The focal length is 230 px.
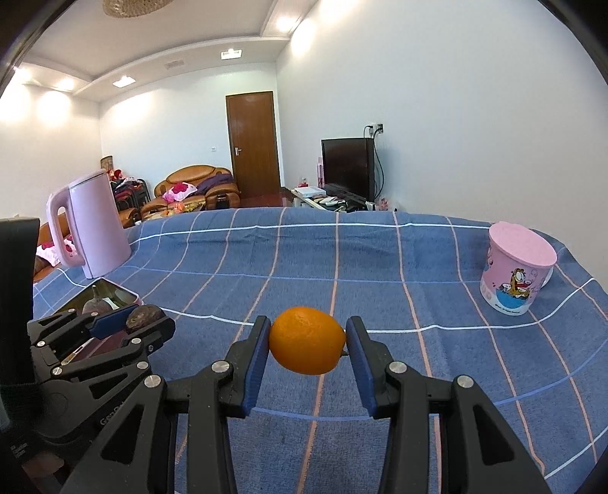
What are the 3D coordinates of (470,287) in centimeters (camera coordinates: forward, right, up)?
(25.3, 21.8, -3.5)

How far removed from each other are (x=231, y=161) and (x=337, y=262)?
417.3 cm

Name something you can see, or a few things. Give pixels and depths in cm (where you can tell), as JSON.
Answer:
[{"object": "lid", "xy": [523, 244]}, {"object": "small orange citrus fruit", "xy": [308, 340], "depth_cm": 10.3}]

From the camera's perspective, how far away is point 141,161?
3.148 meters

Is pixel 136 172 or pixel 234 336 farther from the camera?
pixel 136 172

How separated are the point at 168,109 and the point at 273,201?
8.866 ft

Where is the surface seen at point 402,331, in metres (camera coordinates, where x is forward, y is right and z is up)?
(0.207, 0.093, -0.068)

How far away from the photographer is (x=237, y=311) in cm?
25.3

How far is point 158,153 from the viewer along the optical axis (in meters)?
3.223

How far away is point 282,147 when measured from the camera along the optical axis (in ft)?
12.803

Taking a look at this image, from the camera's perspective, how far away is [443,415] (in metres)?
0.058

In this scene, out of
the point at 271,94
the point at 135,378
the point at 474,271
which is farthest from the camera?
the point at 271,94

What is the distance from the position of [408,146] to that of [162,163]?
3984 mm

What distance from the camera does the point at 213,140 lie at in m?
3.513

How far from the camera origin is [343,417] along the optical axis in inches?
5.44

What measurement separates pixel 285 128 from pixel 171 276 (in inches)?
152.32

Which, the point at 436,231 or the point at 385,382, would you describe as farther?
the point at 436,231

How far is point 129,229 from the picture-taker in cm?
47.4
